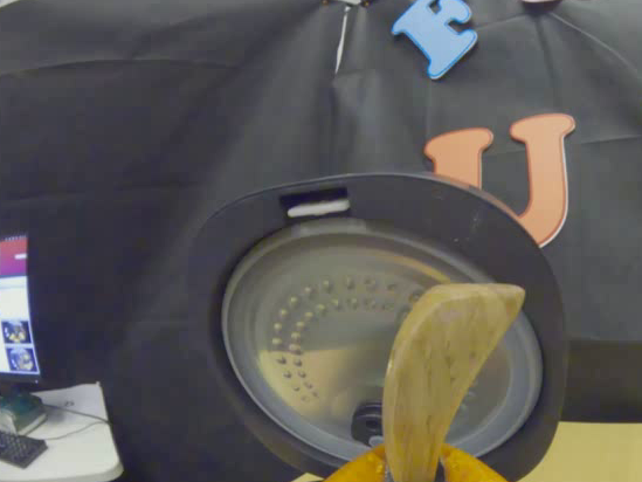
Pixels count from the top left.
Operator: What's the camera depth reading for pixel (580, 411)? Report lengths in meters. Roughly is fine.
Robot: 0.48m
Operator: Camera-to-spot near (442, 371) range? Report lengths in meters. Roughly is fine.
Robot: 0.09m
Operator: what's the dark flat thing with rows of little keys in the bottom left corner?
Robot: it's a computer keyboard.
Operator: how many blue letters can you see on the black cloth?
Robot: there's one blue letter on the cloth.
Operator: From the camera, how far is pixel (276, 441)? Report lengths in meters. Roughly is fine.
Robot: 0.21m
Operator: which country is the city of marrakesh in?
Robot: marrakesh is in morocco.
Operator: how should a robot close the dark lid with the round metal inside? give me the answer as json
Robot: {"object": "dark lid with round metal inside", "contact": "outer rim, away from the hinge", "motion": "swing it slowly around its hinge until it shuts", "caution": "the metal could be hot, so avoid touching it"}
